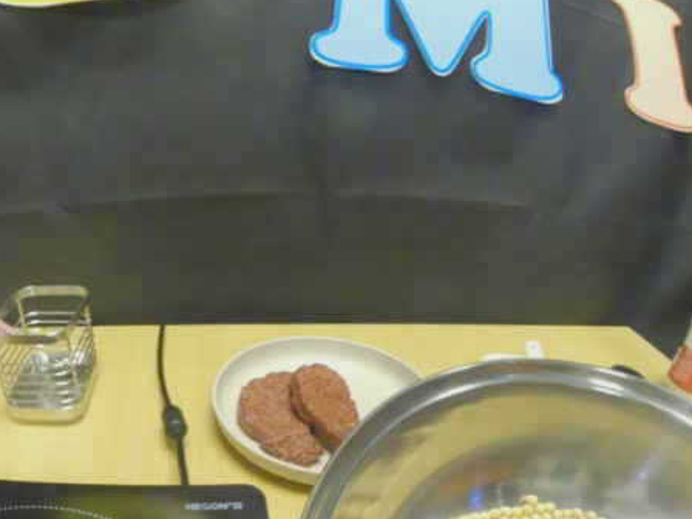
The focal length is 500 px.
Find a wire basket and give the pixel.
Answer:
[45, 352]

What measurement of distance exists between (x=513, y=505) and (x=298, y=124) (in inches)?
19.42

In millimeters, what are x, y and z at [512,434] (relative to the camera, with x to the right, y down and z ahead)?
(93, 99, 238)

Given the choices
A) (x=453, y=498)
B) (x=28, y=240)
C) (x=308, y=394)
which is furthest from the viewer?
(x=28, y=240)

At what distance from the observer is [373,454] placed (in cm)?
18.3

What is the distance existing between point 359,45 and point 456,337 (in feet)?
1.440

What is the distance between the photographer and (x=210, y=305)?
605mm

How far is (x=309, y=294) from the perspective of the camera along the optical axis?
0.638 metres

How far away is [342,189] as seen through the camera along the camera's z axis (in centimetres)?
60.6

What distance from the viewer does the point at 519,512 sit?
0.721ft

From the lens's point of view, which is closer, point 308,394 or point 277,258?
point 308,394

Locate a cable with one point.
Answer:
(172, 411)

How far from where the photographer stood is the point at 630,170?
721 millimetres

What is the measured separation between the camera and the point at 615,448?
239 mm

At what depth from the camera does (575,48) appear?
0.633m

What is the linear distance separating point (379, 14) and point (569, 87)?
0.303 metres

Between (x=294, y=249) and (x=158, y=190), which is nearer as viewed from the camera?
(x=158, y=190)

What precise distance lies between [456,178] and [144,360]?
46.8cm

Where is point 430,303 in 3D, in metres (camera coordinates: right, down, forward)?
(0.120, 0.067, 0.693)
